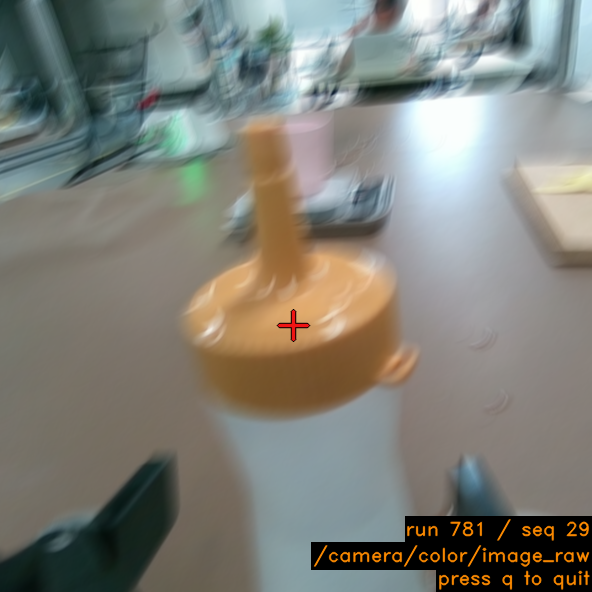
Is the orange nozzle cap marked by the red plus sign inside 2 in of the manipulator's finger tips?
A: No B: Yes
A
